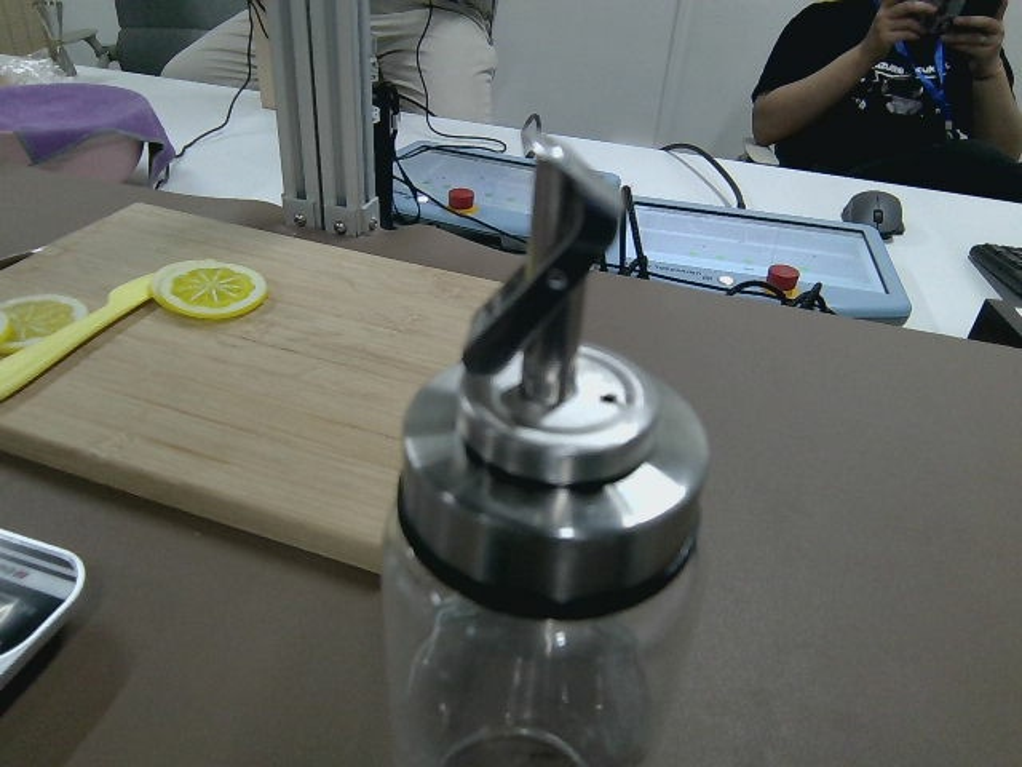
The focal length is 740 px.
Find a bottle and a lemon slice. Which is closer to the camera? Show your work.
Bottle: at (540, 584), depth: about 12.1 cm
Lemon slice: at (208, 288), depth: about 43.4 cm
Compare the depths: 12.1 < 43.4
Closer: bottle
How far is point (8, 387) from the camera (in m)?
0.348
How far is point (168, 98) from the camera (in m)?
1.210
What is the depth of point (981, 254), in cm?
85.5
